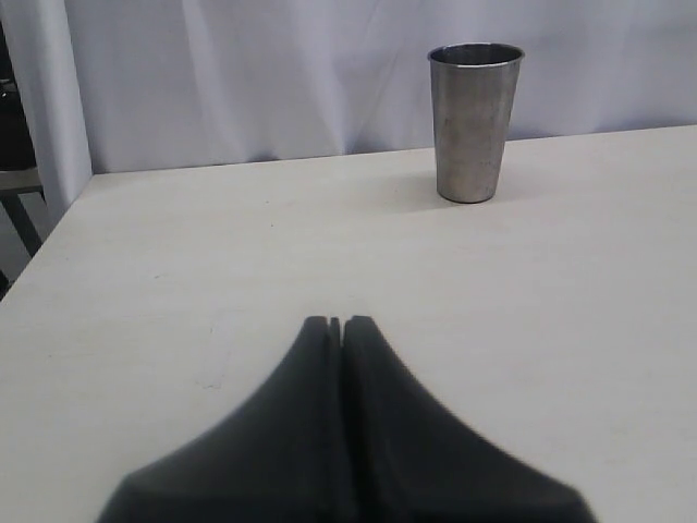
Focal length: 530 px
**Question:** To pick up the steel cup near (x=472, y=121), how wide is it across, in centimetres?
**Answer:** Just about 7.2 cm.

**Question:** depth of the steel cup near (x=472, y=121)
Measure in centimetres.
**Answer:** Its depth is about 50.0 cm.

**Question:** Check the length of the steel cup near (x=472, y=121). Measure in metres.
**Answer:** Somewhere around 0.162 m.

